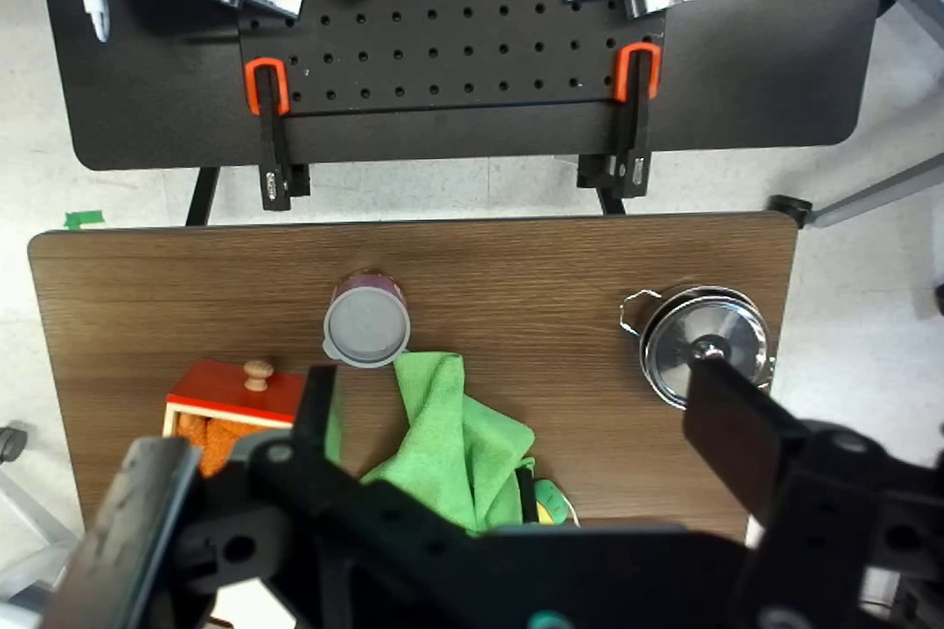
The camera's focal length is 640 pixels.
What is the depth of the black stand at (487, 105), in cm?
50.0
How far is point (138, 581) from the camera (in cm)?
8.4
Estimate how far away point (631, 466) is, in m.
0.599
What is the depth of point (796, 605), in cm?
7.1
